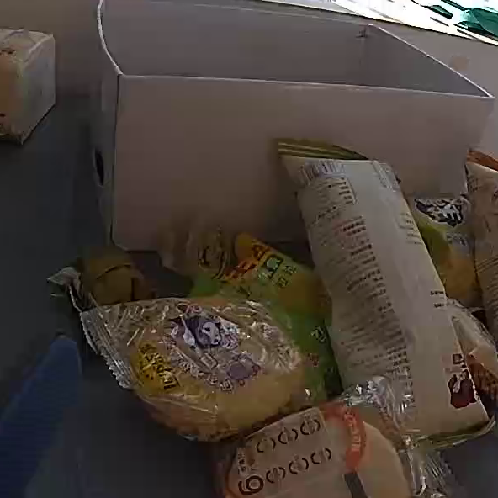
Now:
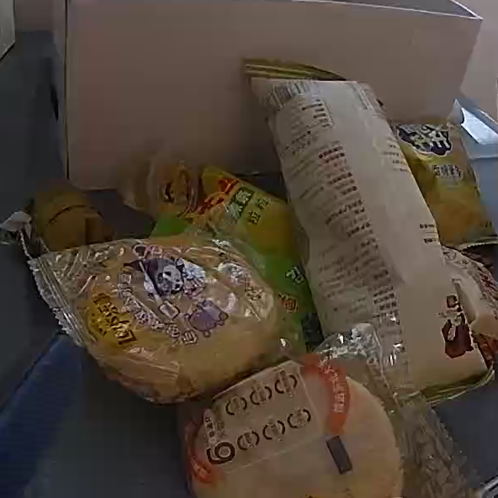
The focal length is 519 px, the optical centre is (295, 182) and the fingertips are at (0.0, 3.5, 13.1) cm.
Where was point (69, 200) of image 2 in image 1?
[115, 260]
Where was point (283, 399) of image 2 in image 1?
[308, 439]
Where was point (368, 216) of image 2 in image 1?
[385, 283]
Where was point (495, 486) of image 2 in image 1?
out of view
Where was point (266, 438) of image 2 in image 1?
[291, 473]
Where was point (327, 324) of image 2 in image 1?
[347, 377]
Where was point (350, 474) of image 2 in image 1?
out of view
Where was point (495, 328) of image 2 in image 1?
[497, 383]
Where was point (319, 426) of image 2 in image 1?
[338, 462]
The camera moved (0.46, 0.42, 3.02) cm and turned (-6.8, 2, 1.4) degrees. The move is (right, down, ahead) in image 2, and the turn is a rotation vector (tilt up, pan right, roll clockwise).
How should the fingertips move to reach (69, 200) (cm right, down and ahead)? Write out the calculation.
Same point in image 1: (115, 260)
Lens distortion: too large to triangulate
Depth by eye ≈ 22.9 cm
Right of the camera ≈ -10.7 cm
Down from the camera ≈ 0.8 cm
From the fingertips = (right, down, depth) - fingertips = (-10.7, 0.8, 22.9) - (0.0, 3.5, 13.1) = (-10.7, -2.7, 9.8) cm
Would closing now pinch that exact spot? no
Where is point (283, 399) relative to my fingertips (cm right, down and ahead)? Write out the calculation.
Same point in image 1: (308, 439)
Lens distortion: too large to triangulate
Depth by eye ≈ 16.9 cm
Right of the camera ≈ -0.4 cm
Down from the camera ≈ 7.5 cm
From the fingertips = (right, down, depth) - fingertips = (-0.4, 7.5, 16.9) - (0.0, 3.5, 13.1) = (-0.4, 4.0, 3.8) cm
Would closing now pinch that exact spot? no
